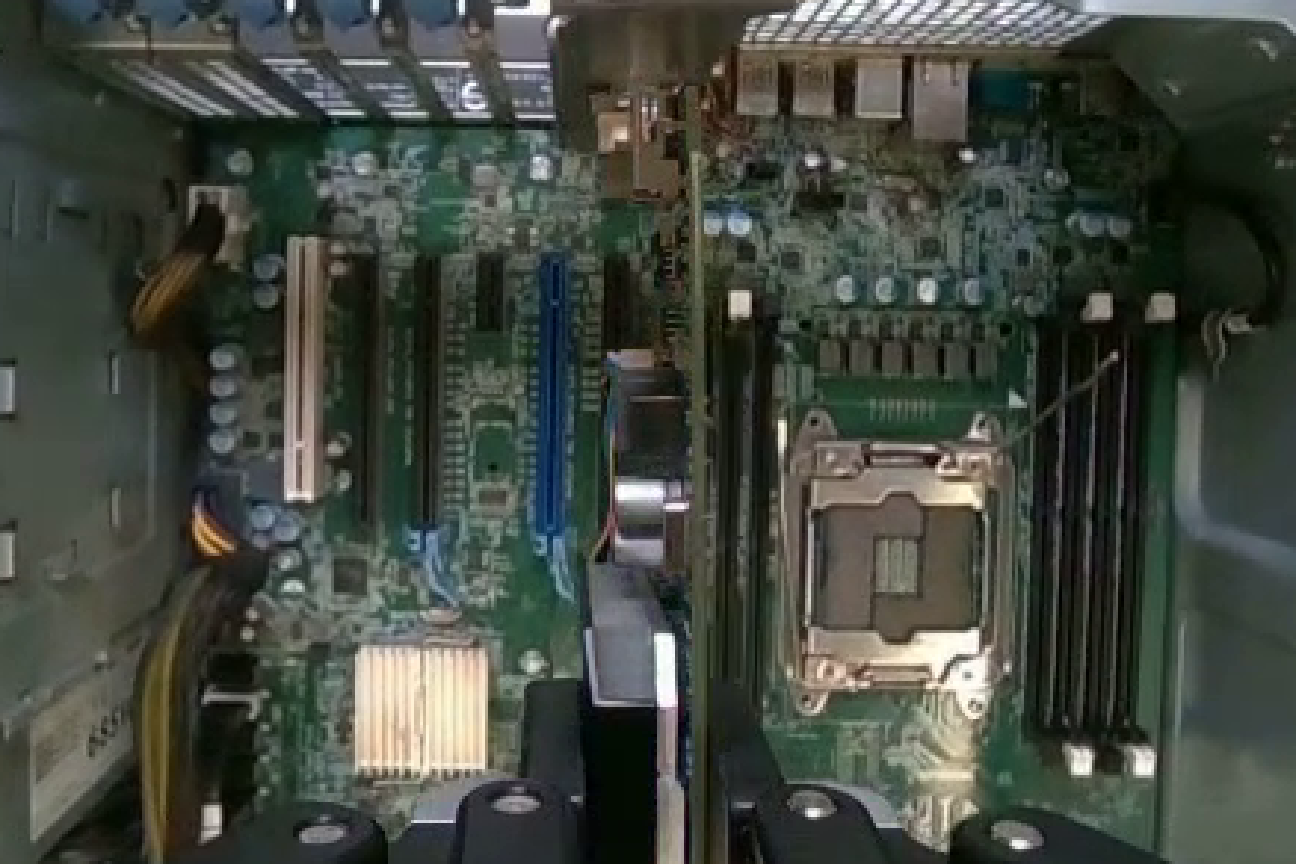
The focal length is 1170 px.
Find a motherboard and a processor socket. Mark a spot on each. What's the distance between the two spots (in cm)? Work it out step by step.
Motherboard: at (892, 318), depth ~ 38.3 cm
Processor socket: at (898, 525), depth ~ 38.5 cm
Gap across the image ~ 6.8 cm
Depth gap = 38.5 - 38.3 = 0.2 cm
Distance = sqrt(gap across the image**2 + depth gap**2) = sqrt(6.8**2 + 0.2**2) = 6.8 cm
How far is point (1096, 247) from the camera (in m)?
0.38
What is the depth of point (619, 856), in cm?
13.7
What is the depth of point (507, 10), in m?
0.27
